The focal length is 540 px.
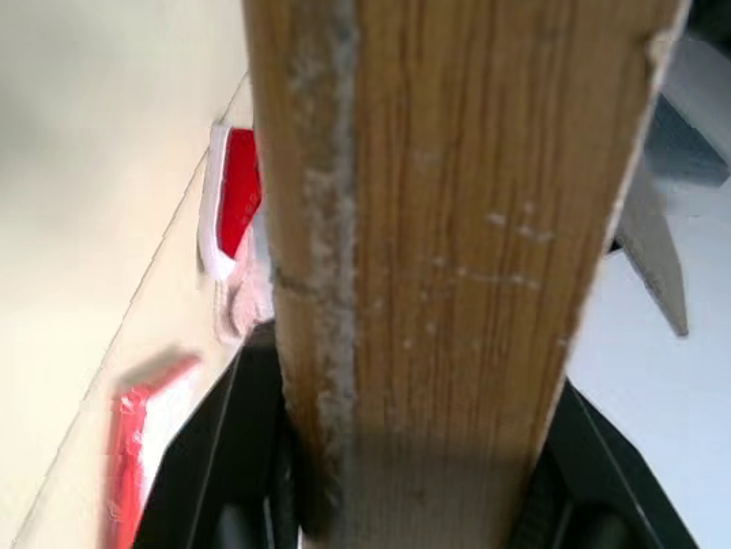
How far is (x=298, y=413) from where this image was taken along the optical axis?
6.1cm

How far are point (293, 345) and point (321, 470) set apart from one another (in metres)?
0.02

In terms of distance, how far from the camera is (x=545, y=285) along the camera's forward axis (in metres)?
0.06

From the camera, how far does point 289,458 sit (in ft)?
0.21

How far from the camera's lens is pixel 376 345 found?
0.06 meters

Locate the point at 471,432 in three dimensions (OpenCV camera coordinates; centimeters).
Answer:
(1.2, 1.8, 6.0)

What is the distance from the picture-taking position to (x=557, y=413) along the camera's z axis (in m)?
0.07

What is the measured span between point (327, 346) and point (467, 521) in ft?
0.10

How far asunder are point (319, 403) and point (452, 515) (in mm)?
24

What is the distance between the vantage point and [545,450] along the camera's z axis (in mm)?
64

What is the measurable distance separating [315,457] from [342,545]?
0.055 feet

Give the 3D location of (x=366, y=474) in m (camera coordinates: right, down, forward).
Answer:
(0.000, 0.024, 0.063)

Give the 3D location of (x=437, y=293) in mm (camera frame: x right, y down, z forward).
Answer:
(7, 2, 54)

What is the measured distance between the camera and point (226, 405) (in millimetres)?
64

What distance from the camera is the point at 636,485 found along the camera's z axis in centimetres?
6.3

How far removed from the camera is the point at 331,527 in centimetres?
6.8

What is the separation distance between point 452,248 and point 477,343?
0.035 ft
